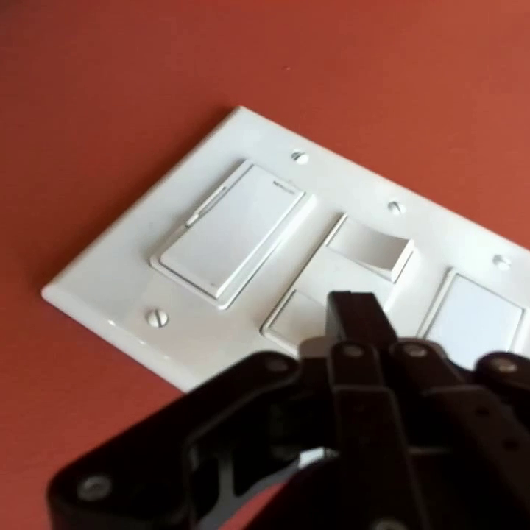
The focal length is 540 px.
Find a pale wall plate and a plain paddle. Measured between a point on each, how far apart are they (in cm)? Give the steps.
Pale wall plate: pixel (113, 295), depth ≈ 18.0 cm
Plain paddle: pixel (474, 316), depth ≈ 19.5 cm
Difference in the image plane ≈ 12.6 cm
Depth difference = 19.5 - 18.0 = 1.5 cm
Total distance = √(difference in the image plane² + depth difference²) = √(12.6² + 1.5²) = 12.7 cm
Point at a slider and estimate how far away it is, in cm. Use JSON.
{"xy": [193, 220], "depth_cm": 19.9}
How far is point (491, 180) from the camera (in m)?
0.237
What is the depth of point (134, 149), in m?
0.226
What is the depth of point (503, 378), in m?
0.115
